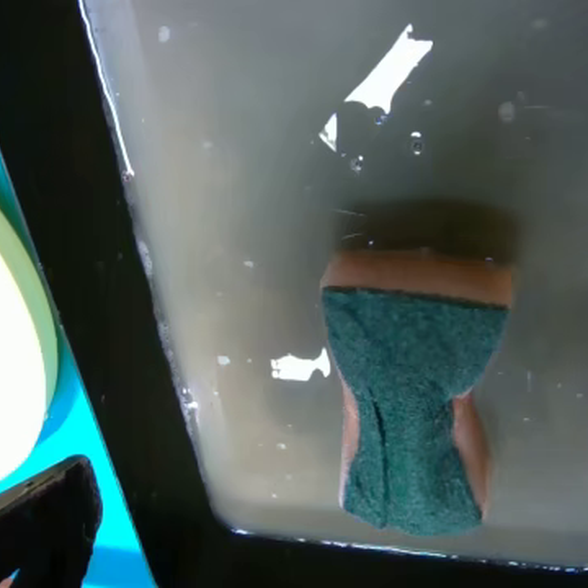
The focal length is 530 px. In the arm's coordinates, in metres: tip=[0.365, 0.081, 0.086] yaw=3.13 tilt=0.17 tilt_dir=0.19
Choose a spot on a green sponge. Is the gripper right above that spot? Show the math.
Green sponge: pixel (414, 342)
Where the gripper would land: (388, 318)
Offset right in the picture ≈ 0.007 m
Offset up in the picture ≈ -0.006 m
Picture right, in the arm's axes = (cos(yaw), sin(yaw)) = (cos(3.13), sin(3.13)) = (-1.000, 0.012)
Picture up, in the arm's axes = (-sin(yaw), cos(yaw)) = (-0.012, -1.000)
Move = offset right · picture right + offset up · picture up = 0.007 · (-1.000, 0.012) + (-0.006) · (-0.012, -1.000) = (-0.007, 0.006) m
Target = tip + move = (0.365, 0.081) + (-0.007, 0.006) = (0.358, 0.087) m
Length of the move = √((-0.007)² + 0.006²) = 0.009 m
Lined up (within 0.02 m)? 0.009 < 0.02, so yes
